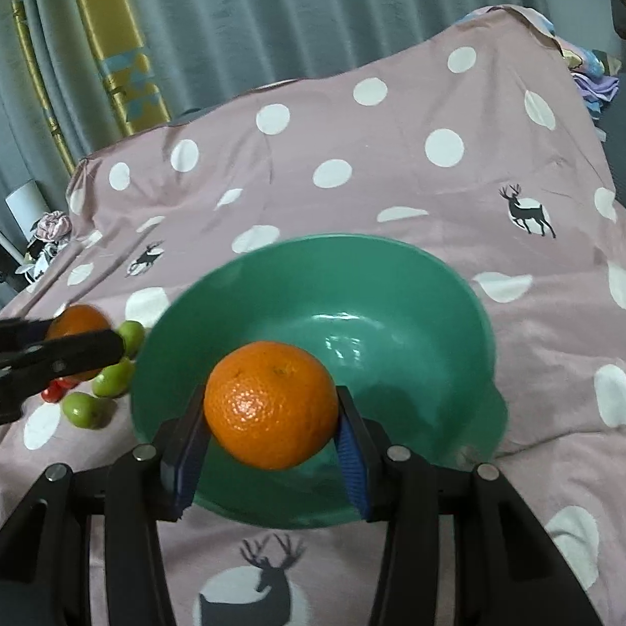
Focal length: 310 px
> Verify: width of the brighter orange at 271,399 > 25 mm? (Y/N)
Y
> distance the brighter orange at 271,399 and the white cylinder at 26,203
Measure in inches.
about 56.8 in
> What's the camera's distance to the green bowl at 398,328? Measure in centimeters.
about 22.7 cm
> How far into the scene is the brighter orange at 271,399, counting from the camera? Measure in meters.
about 0.095 m
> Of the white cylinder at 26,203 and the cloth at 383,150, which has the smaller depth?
the cloth
